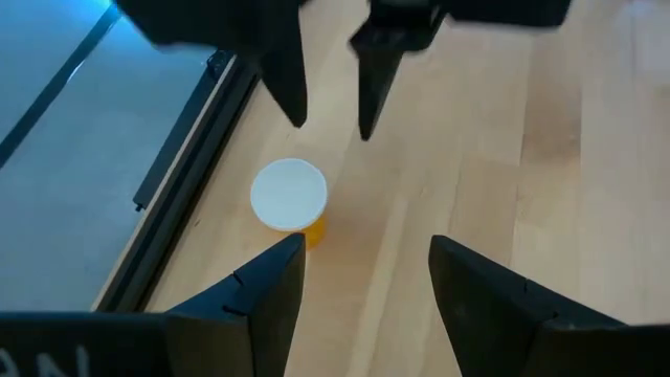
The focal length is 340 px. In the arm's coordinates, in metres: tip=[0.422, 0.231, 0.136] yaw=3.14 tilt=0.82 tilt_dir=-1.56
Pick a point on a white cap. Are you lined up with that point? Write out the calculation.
White cap: pixel (289, 189)
Going straight down, the gripper lands at: (358, 310)
Error right in the picture ≈ -0.040 m
Error up in the picture ≈ 0.059 m
Picture right, in the arm's axes = (cos(yaw), sin(yaw)) = (cos(3.14), sin(3.14)) = (-1.000, 0.002)
Picture up, in the arm's axes = (-sin(yaw), cos(yaw)) = (-0.002, -1.000)
Move = error right · picture right + error up · picture up = -0.040 · (-1.000, 0.002) + 0.059 · (-0.002, -1.000) = (0.040, -0.059) m
Target = tip + move = (0.422, 0.231) + (0.040, -0.059) = (0.462, 0.172) m
Distance to move = √(0.040² + (-0.059)²) = 0.071 m
Lined up (within 0.02 m)? 0.071 ≥ 0.02, so no
